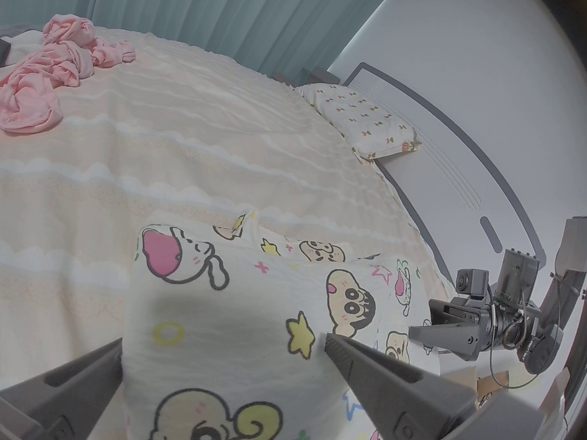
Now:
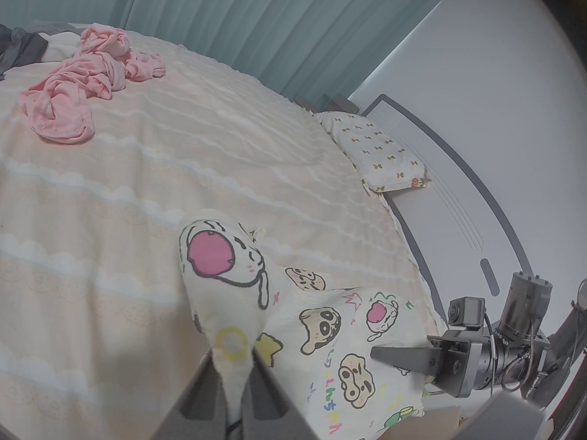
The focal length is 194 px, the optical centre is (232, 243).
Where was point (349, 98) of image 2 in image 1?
[328, 70]
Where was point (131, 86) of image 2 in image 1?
[100, 72]
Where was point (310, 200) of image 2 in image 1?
[305, 167]
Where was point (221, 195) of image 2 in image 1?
[209, 164]
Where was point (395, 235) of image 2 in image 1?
[392, 201]
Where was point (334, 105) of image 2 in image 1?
[314, 77]
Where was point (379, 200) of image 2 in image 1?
[371, 166]
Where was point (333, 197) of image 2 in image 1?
[327, 163]
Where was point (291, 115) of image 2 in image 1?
[272, 89]
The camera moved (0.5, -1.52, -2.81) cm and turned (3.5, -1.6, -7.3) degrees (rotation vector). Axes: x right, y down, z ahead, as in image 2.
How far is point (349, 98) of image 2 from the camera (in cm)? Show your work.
Match in image 1: (328, 70)
Lens distortion: too large to triangulate
Depth ~ 117.3 cm
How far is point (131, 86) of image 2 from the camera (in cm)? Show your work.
Match in image 1: (100, 72)
Lens distortion: too large to triangulate
Depth ~ 27.8 cm
